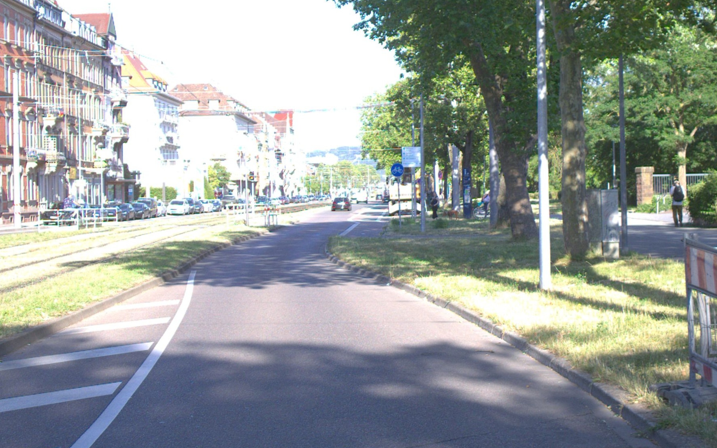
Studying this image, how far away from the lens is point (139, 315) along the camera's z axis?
20.5 meters

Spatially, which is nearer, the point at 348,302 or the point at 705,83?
the point at 348,302

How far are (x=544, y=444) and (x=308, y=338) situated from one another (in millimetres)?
7907

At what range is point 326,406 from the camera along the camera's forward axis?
35.5 feet

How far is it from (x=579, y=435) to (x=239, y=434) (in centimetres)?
231

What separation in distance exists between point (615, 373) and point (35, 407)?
465cm

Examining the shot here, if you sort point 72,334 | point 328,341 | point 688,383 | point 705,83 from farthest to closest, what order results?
point 705,83 → point 72,334 → point 328,341 → point 688,383

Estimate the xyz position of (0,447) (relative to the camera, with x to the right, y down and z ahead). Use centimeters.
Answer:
(-228, 141, 880)

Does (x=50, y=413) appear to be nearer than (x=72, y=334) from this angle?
Yes

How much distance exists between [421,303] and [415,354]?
27.6ft

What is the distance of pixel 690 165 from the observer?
227 ft

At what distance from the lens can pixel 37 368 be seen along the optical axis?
13.5m

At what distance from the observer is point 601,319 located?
15875mm

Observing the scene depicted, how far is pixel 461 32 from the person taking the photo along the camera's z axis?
35.2 metres

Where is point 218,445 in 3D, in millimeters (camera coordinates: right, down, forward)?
(-904, 1420, 8945)

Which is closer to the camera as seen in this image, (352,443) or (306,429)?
(352,443)

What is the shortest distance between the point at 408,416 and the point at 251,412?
4.02 feet

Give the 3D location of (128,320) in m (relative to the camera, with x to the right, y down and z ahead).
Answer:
(-3.24, 1.35, 19.53)

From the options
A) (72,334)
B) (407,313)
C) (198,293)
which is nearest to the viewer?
(72,334)

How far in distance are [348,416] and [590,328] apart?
5.09 meters

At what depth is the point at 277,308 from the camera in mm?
21517

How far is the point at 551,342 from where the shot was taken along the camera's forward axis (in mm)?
14077

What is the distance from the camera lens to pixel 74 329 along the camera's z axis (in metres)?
17.2
